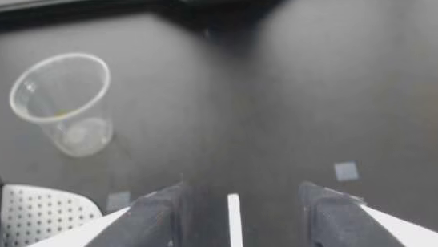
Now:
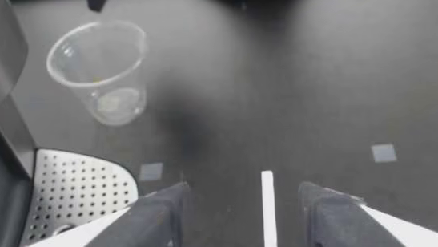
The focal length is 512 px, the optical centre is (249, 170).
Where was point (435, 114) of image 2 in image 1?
[394, 130]
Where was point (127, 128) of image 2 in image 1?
[94, 159]
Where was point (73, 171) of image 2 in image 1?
[39, 205]
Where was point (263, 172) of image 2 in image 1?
[229, 196]
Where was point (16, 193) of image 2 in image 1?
out of view
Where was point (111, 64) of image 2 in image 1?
[76, 96]
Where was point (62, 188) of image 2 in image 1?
[29, 223]
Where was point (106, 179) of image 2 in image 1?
[72, 211]
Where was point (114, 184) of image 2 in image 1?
[81, 217]
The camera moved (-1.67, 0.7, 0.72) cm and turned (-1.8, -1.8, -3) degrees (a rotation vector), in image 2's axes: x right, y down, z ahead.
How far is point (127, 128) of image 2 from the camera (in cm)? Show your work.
Match in image 1: (94, 159)
Lens distortion: small
With the camera's turn undone = (94, 159) rotated by (1.8, 1.8, 3) degrees = (112, 135)
Disparity in x = 112 - 127 = -15 px
Pixels from centre = 112 - 249 = -137 px
Depth = (focal length * move right - pixels from centre * move ahead) / disparity = (512 * (-1.67) - (-137) * 0.72) / (-15) = (-855.04 - (-98.64)) / (-15) = -756.4 / (-15) = 50.4 cm
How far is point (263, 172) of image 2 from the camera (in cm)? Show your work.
Match in image 1: (229, 196)
Lens distortion: small
With the camera's turn undone = (229, 196) rotated by (1.8, 1.8, 3) degrees = (244, 179)
Disparity in x = 244 - 263 = -19 px
Pixels from centre = 244 - 249 = -5 px
Depth = (focal length * move right - pixels from centre * move ahead) / disparity = (512 * (-1.67) - (-5) * 0.72) / (-19) = (-855.04 - (-3.6)) / (-19) = -851.44 / (-19) = 44.8 cm
